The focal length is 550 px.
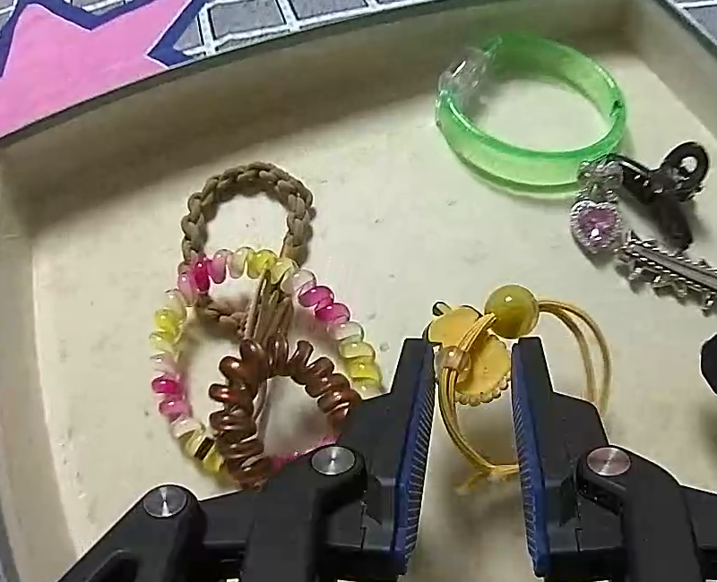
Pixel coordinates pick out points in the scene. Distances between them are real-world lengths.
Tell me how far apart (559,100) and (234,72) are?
13.1cm

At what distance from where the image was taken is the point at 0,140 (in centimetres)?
17.0

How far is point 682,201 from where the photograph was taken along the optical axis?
16.9 centimetres

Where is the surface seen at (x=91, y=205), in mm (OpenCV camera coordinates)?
(-104, -29, 194)

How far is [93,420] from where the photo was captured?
0.157m

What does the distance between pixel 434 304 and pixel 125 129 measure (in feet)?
0.419

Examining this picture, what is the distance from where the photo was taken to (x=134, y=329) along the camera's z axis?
0.559 feet

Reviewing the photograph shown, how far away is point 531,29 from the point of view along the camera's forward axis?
0.689 feet

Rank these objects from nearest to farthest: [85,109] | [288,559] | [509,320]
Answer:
[288,559]
[509,320]
[85,109]

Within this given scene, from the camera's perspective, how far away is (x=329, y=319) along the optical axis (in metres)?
0.156

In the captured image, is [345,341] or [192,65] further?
[192,65]

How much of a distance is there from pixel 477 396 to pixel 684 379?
0.249 feet

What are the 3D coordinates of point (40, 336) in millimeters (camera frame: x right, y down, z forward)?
(-112, 19, 171)

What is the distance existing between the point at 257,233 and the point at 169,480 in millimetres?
85

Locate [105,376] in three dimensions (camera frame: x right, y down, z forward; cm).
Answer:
(-8.2, 2.9, 16.4)

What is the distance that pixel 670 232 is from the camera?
169 mm

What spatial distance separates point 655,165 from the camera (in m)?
0.190

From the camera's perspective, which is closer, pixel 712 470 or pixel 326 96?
pixel 712 470

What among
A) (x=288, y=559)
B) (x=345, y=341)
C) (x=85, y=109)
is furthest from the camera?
(x=85, y=109)

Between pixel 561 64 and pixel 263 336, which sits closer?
pixel 263 336

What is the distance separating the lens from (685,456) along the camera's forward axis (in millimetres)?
138

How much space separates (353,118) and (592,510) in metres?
0.169

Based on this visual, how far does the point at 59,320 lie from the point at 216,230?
0.216ft
